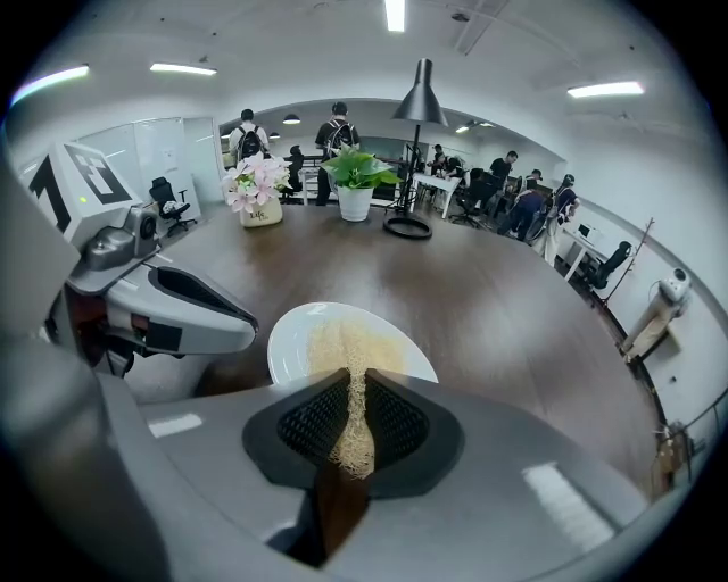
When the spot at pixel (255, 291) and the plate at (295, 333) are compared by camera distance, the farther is the spot at pixel (255, 291).
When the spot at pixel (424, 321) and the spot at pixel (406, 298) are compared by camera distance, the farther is the spot at pixel (406, 298).
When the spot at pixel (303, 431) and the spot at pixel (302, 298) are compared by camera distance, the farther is the spot at pixel (302, 298).
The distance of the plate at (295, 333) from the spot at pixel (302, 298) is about 2.6 in.
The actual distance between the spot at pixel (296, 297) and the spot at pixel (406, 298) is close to 6.1 in.
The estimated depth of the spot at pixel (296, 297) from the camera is 8.9 in.
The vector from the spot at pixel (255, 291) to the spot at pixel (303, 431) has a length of 8.8 in.
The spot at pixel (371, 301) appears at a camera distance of 9.1 in.
